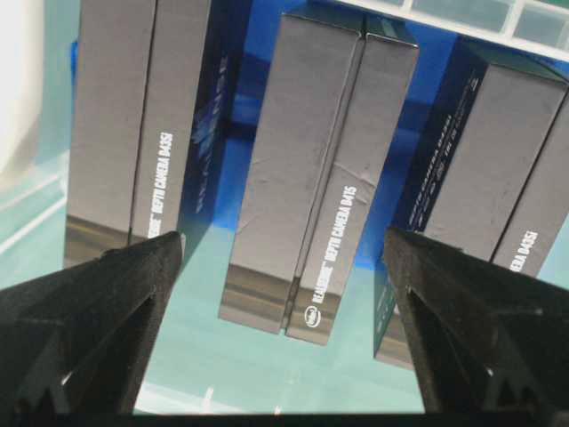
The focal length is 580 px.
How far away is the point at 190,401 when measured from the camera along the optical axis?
45.7 centimetres

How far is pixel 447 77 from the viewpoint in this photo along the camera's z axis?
28.8cm

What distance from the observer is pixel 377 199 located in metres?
0.332

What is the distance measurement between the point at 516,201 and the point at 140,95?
159 mm

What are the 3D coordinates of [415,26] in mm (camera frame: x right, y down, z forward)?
(69, -100, 294)

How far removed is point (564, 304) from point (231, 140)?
0.255 metres

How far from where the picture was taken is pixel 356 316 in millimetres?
400

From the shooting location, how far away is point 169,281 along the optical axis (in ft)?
0.478

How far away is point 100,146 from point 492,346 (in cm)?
20.2

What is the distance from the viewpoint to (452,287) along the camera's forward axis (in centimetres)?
10.5

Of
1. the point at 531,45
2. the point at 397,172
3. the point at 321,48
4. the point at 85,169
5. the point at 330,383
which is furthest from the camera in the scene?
the point at 330,383

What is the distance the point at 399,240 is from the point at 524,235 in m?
0.126

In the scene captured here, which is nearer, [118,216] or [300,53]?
[300,53]

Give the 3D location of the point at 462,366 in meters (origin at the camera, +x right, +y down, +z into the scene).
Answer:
(0.038, 0.030, 0.121)

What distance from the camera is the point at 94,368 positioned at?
122 mm

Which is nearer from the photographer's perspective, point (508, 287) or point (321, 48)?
point (508, 287)

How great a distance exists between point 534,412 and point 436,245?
0.056 meters

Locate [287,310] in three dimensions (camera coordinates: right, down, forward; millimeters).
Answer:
(3, 41, 272)

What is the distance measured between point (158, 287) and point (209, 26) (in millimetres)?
131

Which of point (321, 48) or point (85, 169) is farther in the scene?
point (85, 169)

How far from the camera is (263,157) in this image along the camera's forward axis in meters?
0.242

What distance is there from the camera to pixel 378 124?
0.750ft

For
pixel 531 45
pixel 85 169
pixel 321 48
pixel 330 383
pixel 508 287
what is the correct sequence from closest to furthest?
pixel 508 287 → pixel 531 45 → pixel 321 48 → pixel 85 169 → pixel 330 383
